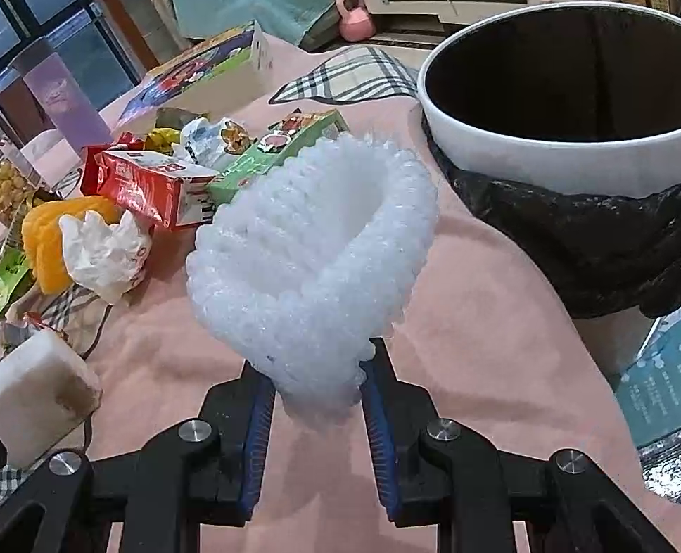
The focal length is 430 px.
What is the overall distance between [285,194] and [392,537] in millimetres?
109

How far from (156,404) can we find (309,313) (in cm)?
13.8

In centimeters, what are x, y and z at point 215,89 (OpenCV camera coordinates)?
(-12.1, -18.1, 38.2)

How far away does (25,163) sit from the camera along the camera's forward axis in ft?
1.545

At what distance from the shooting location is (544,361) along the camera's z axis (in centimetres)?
13.8

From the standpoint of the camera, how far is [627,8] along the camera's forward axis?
0.208 m

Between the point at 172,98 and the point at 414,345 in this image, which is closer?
the point at 414,345

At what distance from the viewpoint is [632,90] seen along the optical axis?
0.808ft

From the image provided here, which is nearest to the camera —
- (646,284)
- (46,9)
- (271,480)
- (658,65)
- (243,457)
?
(243,457)

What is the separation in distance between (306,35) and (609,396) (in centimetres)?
189.8

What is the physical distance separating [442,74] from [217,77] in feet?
0.761

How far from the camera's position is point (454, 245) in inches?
7.07

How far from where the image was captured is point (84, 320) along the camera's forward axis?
0.256 metres

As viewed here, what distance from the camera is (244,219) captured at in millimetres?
120

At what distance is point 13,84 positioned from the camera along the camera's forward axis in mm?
2669

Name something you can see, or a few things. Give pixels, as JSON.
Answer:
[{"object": "foam net", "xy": [312, 261]}]

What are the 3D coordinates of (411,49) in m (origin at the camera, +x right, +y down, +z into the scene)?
(0.289, -0.879, 1.517)

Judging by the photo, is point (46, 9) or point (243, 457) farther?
point (46, 9)
